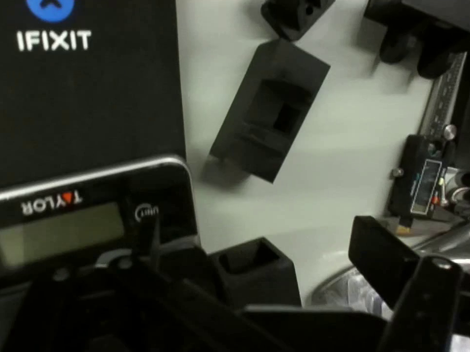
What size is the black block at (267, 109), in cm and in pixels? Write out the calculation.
Real size ≈ 7.4 cm
Opposite edges: (240, 167), (298, 48)
Apparent size = √((298 - 240)² + (167 - 48)²) = 132 px
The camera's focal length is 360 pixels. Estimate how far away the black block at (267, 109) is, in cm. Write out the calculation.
Distance from the camera = focal length × real size / apparent size = 360 × 7.4 / 132 = 20.2 cm
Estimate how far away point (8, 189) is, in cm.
17.4
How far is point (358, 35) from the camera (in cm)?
23.6
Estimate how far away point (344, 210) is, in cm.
26.6
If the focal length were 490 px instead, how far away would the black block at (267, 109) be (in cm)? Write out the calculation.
Distance from the camera = focal length × real size / apparent size = 490 × 7.4 / 132 = 27.5 cm
